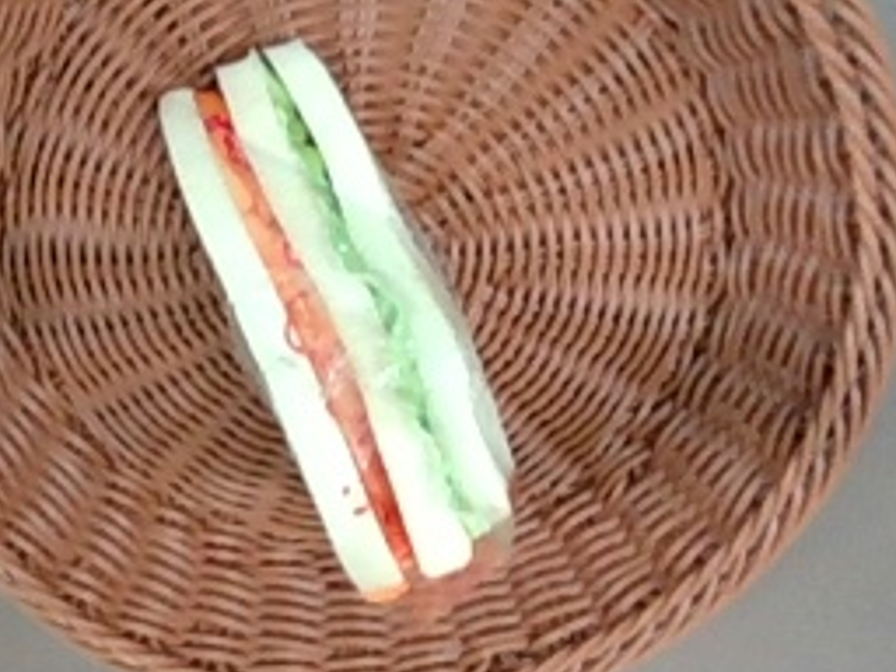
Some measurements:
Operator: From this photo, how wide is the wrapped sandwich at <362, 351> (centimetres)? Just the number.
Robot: 5.3
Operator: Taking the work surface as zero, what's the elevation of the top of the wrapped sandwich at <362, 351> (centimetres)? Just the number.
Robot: 12.8
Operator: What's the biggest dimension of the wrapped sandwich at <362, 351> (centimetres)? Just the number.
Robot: 15.0
